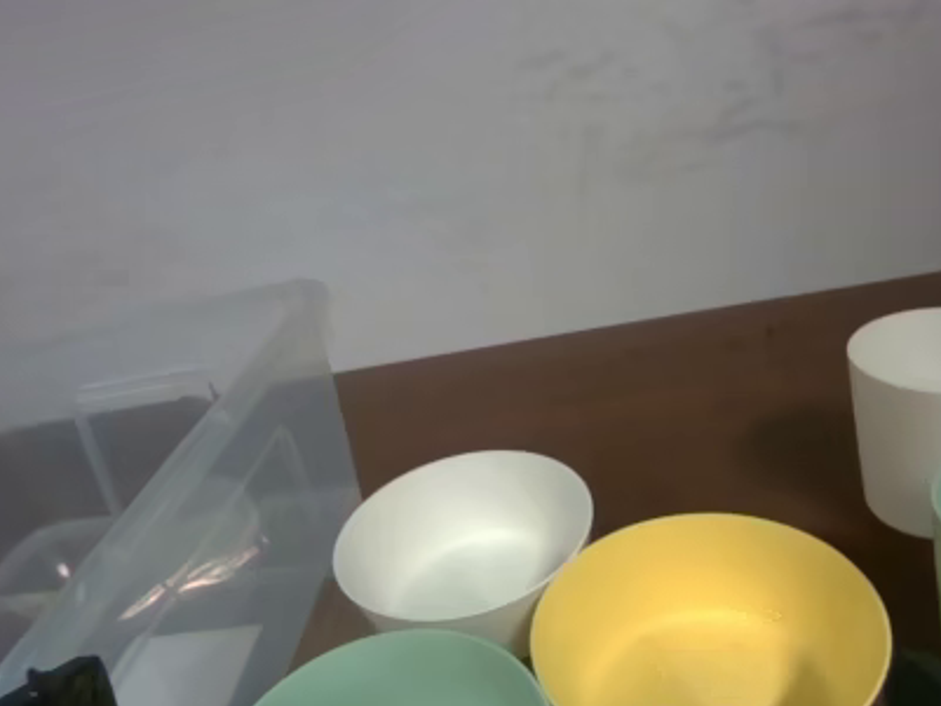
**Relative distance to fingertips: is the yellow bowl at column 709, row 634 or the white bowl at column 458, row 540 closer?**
yellow bowl

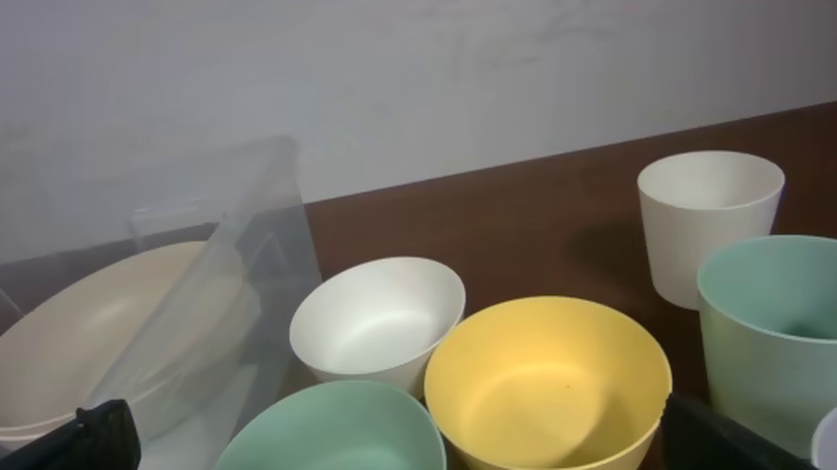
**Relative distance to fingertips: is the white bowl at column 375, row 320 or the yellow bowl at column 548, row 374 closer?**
yellow bowl

